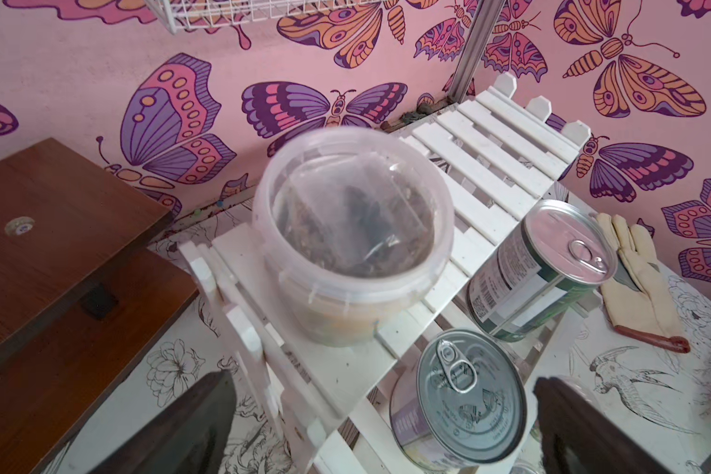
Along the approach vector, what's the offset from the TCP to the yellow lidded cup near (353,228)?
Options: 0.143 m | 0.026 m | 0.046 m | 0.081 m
0.026 m
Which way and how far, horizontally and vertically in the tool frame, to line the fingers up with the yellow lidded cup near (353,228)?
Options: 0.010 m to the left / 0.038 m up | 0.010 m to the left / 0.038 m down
0.010 m to the left / 0.038 m up
